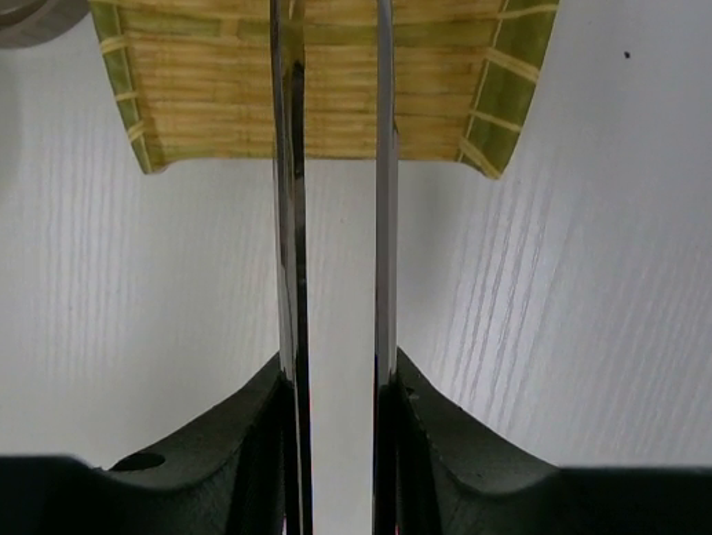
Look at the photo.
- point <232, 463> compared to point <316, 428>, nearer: Point <232, 463>
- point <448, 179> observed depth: 20.4 centimetres
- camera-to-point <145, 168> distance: 18.8 centimetres
